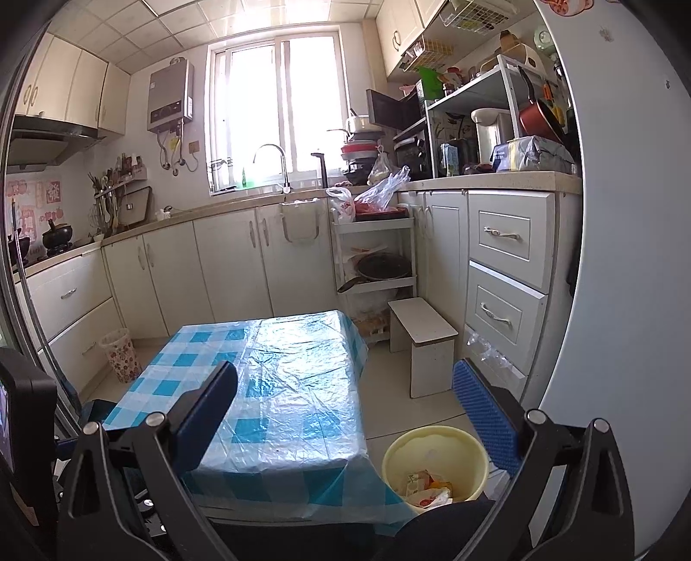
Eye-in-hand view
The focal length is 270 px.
How much farther away does the spot at (x=456, y=214) sit than the low table at (x=285, y=401), in inches? Answer "skip" if you can't see it. Answer: 15.3 inches.
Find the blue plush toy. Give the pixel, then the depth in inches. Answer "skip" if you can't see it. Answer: skip
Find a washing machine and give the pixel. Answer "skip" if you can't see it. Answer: skip
Can the camera see the pale yellow bin right now? Answer: Yes.
Find the depth of the spot at (x=165, y=392). Use inches. Answer: 16.7 inches.
In this photo, does the flowered wastebasket lie less than 90 inches from the point the shot was taken from? Answer "skip" if you can't see it. Answer: Yes.
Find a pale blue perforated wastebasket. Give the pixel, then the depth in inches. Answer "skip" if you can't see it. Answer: skip
